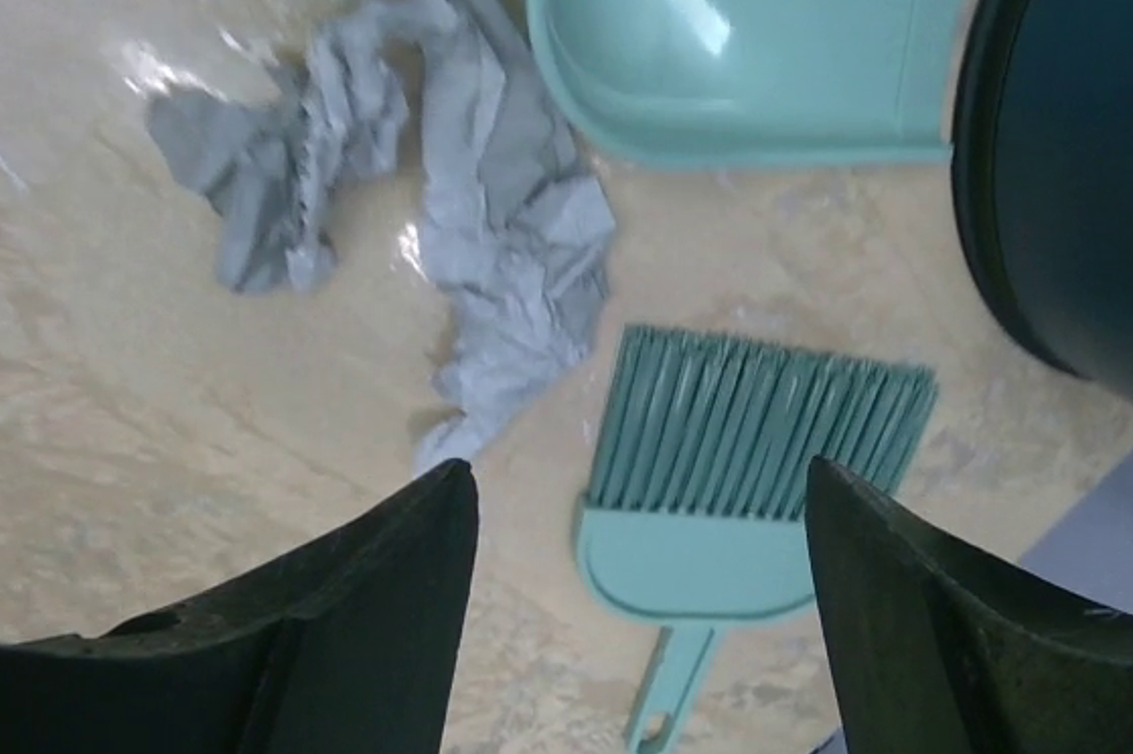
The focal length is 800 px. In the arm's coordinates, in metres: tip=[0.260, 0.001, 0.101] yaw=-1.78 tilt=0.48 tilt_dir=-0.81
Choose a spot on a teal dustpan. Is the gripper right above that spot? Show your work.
Teal dustpan: at (724, 23)
Spot straight below the gripper: (551, 294)
Gap right in the image: about 0.048 m
Gap up in the image: about 0.072 m
Image right, in the arm's axes = (cos(yaw), sin(yaw)) = (cos(-1.78), sin(-1.78)) = (-0.208, -0.978)
Image up, in the arm's axes = (-sin(yaw), cos(yaw)) = (0.978, -0.208)
Move = gap right * image right + gap up * image up = 0.048 * (-0.208, -0.978) + 0.072 * (0.978, -0.208) = (0.060, -0.062) m
Goal = tip + move = (0.260, 0.001) + (0.060, -0.062) = (0.320, -0.061) m
Length of the move = sqrt(0.060^2 + (-0.062)^2) = 0.086 m
Lined up (within 0.02 m)? 0.086 >= 0.02, so no
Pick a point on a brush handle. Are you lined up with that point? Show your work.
Brush handle: at (684, 651)
Spot straight below the gripper: (551, 294)
Gap right in the image: about 0.044 m
Gap up in the image: about -0.156 m
Image right, in the arm's axes = (cos(yaw), sin(yaw)) = (cos(-1.78), sin(-1.78)) = (-0.208, -0.978)
Image up, in the arm's axes = (-sin(yaw), cos(yaw)) = (0.978, -0.208)
Move = gap right * image right + gap up * image up = 0.044 * (-0.208, -0.978) + (-0.156) * (0.978, -0.208) = (-0.162, -0.011) m
Goal = tip + move = (0.260, 0.001) + (-0.162, -0.011) = (0.098, -0.010) m
Length of the move = sqrt((-0.162)^2 + (-0.011)^2) = 0.162 m
Lined up (within 0.02 m)? 0.162 >= 0.02, so no
